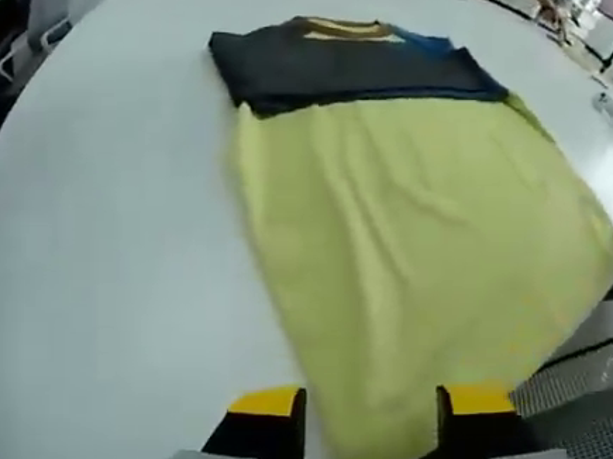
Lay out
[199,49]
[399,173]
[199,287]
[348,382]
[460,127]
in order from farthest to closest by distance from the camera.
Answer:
[199,49] → [460,127] → [399,173] → [199,287] → [348,382]

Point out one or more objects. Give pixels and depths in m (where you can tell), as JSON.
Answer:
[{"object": "garment", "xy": [392, 202], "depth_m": 0.183}, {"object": "white table", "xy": [82, 244]}]

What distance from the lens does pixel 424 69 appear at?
0.283m

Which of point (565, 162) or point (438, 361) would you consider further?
point (565, 162)

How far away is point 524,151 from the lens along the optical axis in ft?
0.782

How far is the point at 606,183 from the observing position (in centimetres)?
24.9

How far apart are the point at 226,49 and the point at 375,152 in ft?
0.611

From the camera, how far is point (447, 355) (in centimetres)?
13.4

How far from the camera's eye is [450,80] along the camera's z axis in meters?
0.278

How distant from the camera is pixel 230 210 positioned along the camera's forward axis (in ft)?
0.561

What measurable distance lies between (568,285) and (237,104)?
0.294 m

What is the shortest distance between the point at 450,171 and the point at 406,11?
442mm

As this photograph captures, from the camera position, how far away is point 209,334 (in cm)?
13.5

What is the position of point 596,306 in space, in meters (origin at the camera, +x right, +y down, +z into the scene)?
(0.236, 0.059, 0.153)

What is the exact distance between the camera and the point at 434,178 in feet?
0.651

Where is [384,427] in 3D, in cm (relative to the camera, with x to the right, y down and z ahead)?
(3.2, 9.3, 11.5)

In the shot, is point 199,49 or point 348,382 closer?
point 348,382

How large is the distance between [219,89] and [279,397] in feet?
0.783
